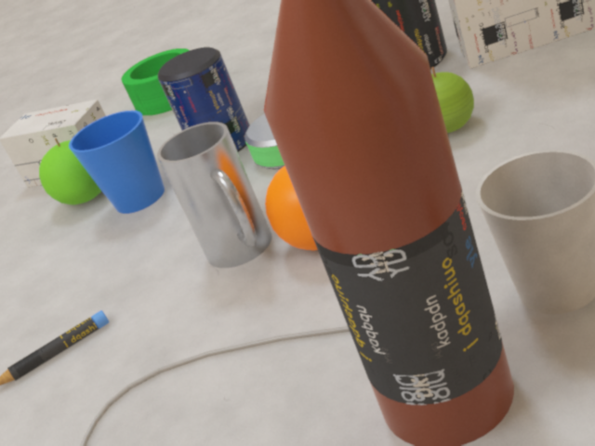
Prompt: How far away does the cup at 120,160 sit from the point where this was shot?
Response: 87.3 centimetres

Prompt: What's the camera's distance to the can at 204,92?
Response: 90.6 centimetres

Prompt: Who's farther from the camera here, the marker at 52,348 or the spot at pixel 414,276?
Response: The marker at 52,348

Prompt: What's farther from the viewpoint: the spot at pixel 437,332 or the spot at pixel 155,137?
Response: The spot at pixel 155,137

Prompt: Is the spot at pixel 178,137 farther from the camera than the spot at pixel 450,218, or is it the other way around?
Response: The spot at pixel 178,137

